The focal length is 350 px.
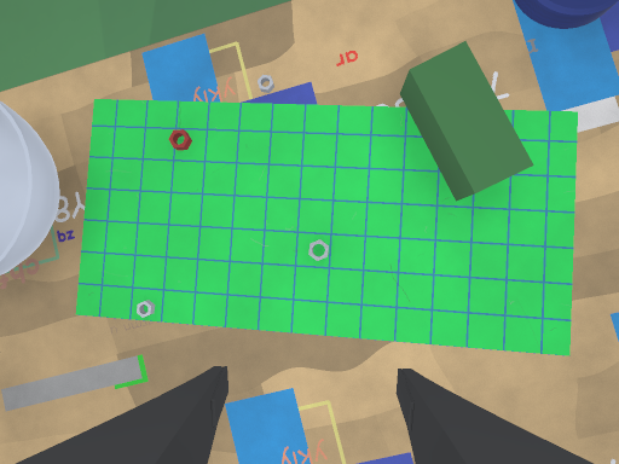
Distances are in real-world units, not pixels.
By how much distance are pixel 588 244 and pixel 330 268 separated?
211mm

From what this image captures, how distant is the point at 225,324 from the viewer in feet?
1.019

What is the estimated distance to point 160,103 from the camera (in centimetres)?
32.5

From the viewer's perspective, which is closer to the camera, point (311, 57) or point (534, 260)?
point (534, 260)

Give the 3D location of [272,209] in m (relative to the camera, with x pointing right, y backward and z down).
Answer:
(-0.032, -0.312, -0.020)

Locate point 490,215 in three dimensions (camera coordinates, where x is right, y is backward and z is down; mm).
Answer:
(151, -296, -14)

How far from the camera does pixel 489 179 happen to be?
10.07 inches

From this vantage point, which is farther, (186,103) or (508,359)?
(186,103)

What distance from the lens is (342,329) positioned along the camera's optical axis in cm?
30.2

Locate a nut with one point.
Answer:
(311, 250)

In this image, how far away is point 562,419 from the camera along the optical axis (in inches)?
11.20

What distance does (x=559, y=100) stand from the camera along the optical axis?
0.295m

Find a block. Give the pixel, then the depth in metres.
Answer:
(463, 122), 0.259 metres

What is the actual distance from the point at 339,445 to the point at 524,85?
34.2 cm

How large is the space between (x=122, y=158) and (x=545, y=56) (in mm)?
381

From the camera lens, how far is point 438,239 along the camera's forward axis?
0.298 meters

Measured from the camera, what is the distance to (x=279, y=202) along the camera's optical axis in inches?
12.25

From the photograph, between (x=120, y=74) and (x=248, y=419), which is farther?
(x=120, y=74)

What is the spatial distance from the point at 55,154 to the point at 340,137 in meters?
0.267
